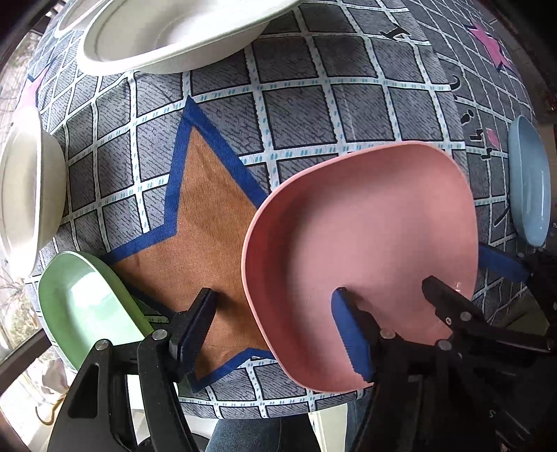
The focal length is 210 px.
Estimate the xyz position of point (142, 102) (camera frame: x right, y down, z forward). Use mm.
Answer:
(-88, -89, 103)

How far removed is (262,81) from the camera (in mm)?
100

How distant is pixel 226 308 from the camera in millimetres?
121

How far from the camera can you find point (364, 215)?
11.2 centimetres

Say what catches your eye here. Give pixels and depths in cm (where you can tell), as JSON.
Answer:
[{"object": "pink plate", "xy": [362, 250], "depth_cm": 11.6}, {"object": "green plate", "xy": [87, 306]}]

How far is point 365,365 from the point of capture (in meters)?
0.064

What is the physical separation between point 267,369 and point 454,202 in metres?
0.166

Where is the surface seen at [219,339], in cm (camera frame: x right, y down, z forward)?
(-3.5, 6.7, 12.4)

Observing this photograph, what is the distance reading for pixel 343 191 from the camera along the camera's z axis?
0.351ft

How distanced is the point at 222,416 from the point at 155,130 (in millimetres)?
230

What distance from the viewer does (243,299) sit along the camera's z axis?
0.119 meters

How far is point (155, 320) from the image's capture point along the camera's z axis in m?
0.126

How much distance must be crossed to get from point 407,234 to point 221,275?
4.49 inches

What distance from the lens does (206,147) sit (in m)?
0.108

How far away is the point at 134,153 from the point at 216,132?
0.057 m
